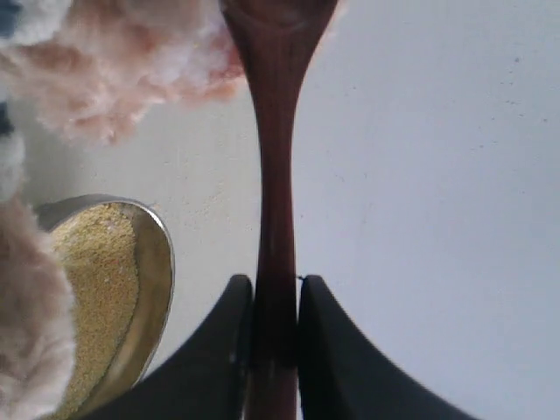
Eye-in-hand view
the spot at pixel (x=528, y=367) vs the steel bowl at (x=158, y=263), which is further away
the spot at pixel (x=528, y=367)
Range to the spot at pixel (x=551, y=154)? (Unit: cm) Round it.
44 cm
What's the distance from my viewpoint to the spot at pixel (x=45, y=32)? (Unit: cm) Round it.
10 cm
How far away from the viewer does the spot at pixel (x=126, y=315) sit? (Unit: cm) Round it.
30 cm
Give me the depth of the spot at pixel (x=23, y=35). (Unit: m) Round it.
0.09 m
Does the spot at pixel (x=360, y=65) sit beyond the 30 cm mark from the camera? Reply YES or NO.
YES
